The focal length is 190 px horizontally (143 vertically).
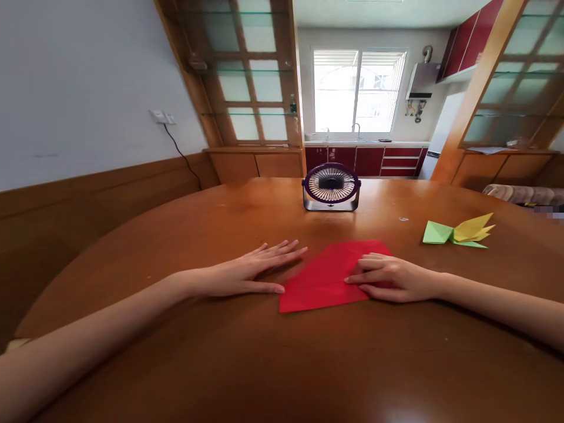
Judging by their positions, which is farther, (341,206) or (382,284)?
(341,206)

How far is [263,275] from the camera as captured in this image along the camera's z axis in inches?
13.13

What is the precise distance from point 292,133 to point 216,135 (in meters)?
0.710

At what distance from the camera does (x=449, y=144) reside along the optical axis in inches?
60.43

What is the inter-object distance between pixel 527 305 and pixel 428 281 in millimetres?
105

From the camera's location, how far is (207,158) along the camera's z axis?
1849 mm

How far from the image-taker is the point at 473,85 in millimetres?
1169

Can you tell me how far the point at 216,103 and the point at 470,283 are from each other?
7.568 feet

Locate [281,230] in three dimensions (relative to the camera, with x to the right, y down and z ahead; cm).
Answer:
(0.2, 6.3, 47.1)

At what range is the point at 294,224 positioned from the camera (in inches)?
19.43

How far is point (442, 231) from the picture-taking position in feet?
1.149

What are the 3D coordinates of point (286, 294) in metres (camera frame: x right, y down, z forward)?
(0.009, 0.162, 0.280)

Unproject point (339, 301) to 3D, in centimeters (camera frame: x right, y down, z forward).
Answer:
(8.1, 17.0, 25.3)

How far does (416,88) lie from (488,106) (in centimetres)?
192.4

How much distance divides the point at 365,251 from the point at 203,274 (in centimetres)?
26.5

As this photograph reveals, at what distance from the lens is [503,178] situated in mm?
1382

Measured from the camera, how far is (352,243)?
36.4 centimetres

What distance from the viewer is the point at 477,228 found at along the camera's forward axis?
1.021 ft

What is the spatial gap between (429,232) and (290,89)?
1.885 meters
